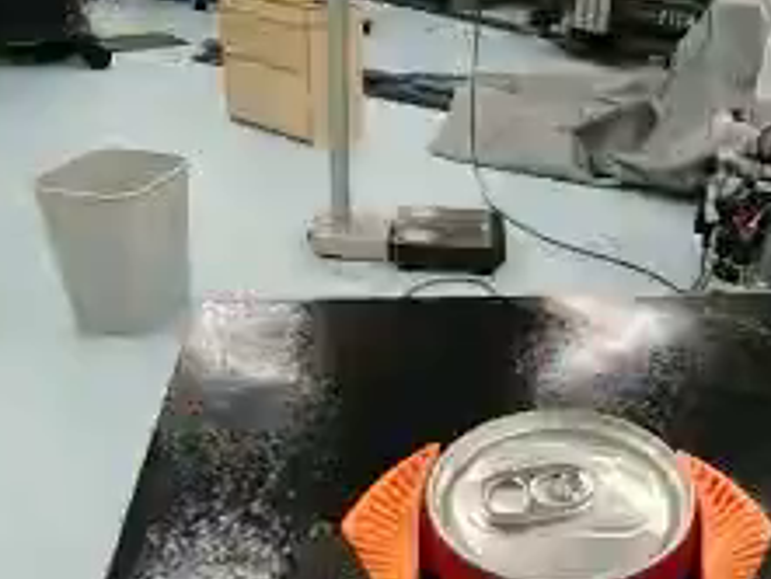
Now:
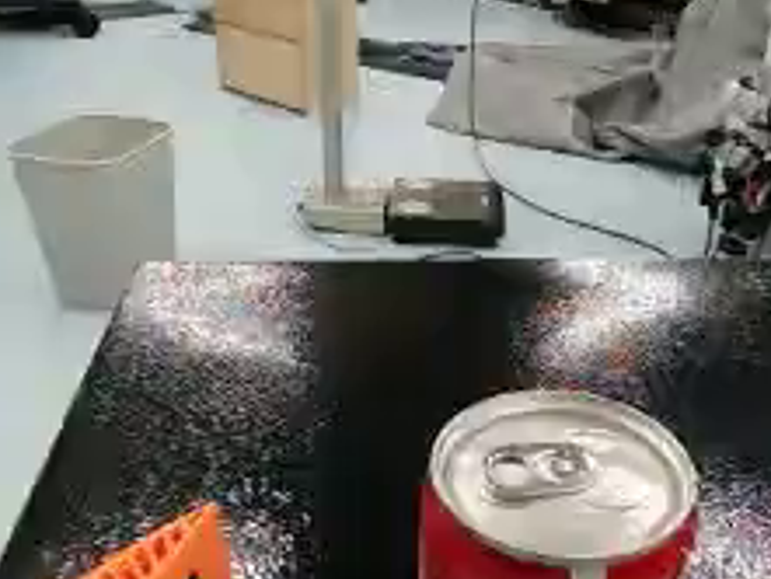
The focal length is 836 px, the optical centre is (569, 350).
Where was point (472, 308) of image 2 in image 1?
[477, 337]
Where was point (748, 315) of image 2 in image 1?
[715, 346]
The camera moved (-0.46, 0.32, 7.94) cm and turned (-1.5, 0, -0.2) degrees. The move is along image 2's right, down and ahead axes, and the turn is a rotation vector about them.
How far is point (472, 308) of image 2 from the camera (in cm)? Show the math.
In image 1: (477, 337)
Lens distortion: small
Corrected for the turn = (477, 337) rotated by (1.5, 0, 0.2) degrees = (477, 315)
Disparity in y = 315 - 308 = 7 px, too small to triangulate
Depth by eye ~ 45.5 cm
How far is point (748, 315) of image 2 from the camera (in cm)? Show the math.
In image 1: (715, 346)
Lens distortion: small
Corrected for the turn = (715, 346) rotated by (1.5, 0, 0.2) degrees = (715, 325)
Disparity in x = 715 - 748 = -33 px
Pixels from centre = 715 - 569 = 146 px
Depth = (focal length * move right - pixels from centre * move ahead) / disparity = (836 * (-0.46) - 146 * 7.94) / (-33) = (-384.56 - 1159.24) / (-33) = -1543.8 / (-33) = 46.8 cm
